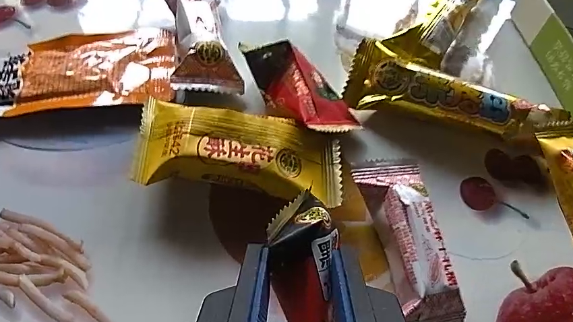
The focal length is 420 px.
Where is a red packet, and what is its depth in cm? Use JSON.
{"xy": [292, 87], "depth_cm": 17.2}
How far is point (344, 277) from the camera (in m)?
0.101
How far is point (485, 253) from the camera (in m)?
0.169
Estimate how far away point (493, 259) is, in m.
0.167
